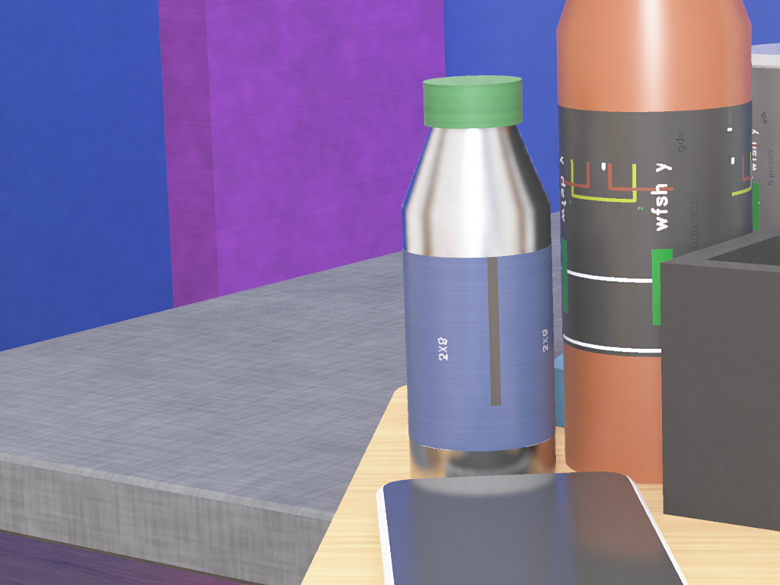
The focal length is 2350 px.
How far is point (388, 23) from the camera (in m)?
3.27
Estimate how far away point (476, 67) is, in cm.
360.3
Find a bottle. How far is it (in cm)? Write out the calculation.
Pixel: (477, 289)
Opposite edges: (471, 75), (484, 475)
Size in pixels = √((484 − 471)² + (475 − 75)²) = 400 px
Actual size ≈ 12.1 cm
Distance from the camera = focal length × actual size / size in pixels = 2350 × 12.1 / 400 = 71.1 cm
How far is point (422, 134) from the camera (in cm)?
334.9
